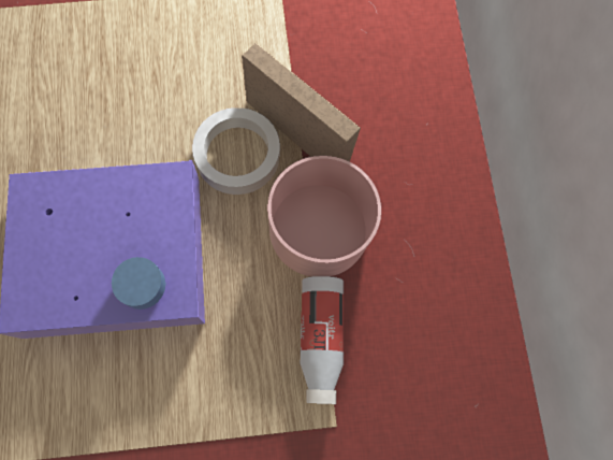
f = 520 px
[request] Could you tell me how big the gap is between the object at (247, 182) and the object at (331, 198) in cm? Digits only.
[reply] 2.7
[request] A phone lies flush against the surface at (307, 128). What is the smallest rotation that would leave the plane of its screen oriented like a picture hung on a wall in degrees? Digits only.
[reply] 0
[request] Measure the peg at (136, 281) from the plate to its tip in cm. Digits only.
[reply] 2.2
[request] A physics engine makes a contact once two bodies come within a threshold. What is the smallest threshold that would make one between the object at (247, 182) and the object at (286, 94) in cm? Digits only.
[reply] 0.9
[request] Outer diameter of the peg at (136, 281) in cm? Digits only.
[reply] 4.9
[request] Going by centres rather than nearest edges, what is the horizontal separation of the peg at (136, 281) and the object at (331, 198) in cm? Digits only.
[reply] 20.4
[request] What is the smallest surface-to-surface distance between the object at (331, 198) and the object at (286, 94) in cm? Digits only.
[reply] 1.0
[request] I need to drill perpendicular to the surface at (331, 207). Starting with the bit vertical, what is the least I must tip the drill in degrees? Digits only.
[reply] 0
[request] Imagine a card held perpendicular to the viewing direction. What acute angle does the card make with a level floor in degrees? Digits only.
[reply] 18
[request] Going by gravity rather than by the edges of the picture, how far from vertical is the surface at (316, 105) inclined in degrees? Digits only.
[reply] 90
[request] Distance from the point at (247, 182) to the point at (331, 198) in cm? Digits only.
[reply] 10.2
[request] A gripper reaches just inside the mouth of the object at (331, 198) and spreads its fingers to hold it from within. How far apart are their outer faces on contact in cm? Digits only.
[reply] 11.1
